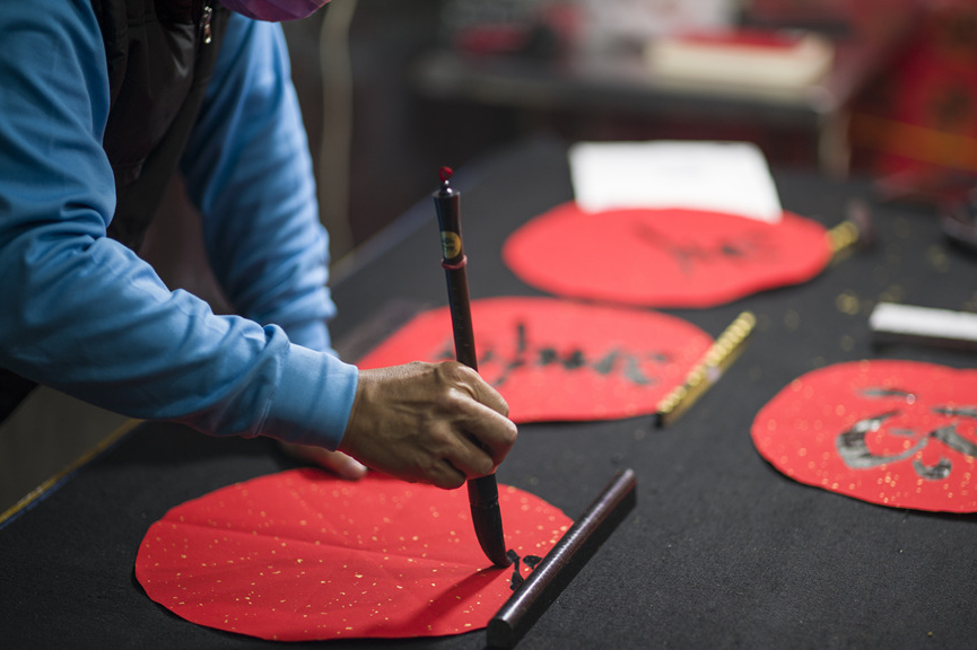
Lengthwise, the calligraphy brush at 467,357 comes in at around 0.30 m.
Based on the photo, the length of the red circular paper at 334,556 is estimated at 0.33 m.
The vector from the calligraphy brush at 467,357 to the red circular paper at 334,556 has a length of 0.20 m.
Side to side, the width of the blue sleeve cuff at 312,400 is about 0.07 m.
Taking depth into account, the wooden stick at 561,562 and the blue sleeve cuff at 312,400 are 0.23 m apart.
